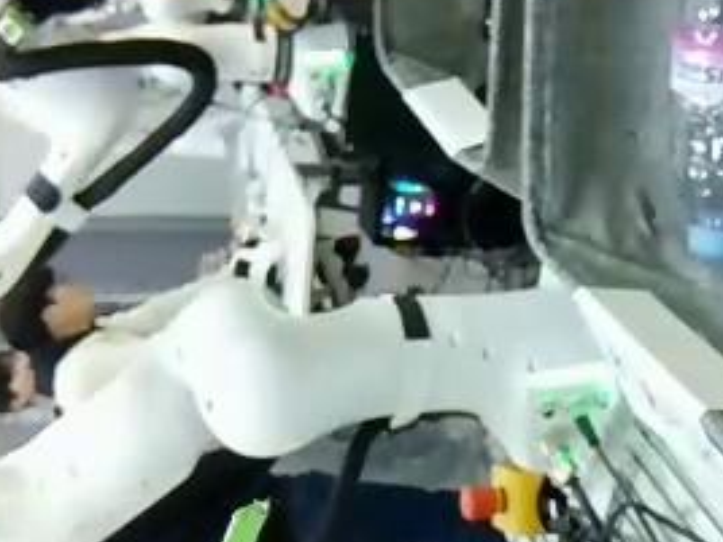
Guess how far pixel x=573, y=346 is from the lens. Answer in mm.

Looks like 894 millimetres.

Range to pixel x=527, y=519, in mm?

Maybe 1015 millimetres.

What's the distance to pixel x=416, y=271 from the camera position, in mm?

It's roughly 2778 millimetres from the lens.

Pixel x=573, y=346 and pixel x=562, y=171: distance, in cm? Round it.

I'd say 38 centimetres.

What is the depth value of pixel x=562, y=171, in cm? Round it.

I'd estimate 55 centimetres.

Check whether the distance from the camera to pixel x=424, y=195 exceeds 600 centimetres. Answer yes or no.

No.

